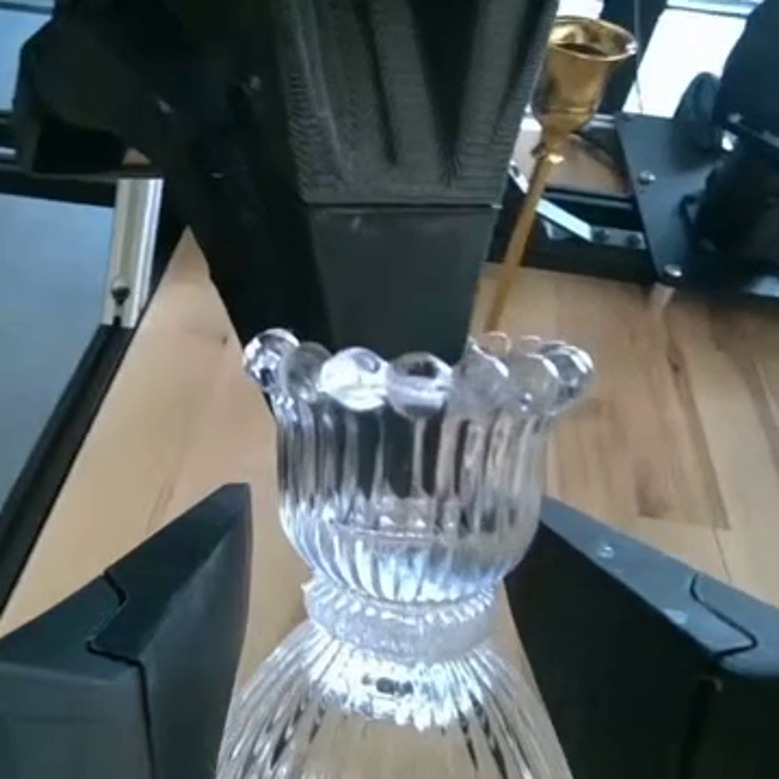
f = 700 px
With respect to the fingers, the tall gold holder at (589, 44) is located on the right.
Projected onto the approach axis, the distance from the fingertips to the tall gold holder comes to 0.167 m.
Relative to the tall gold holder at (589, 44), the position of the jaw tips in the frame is lower.
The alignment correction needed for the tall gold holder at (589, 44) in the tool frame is 0.081 m right and 0.083 m up.
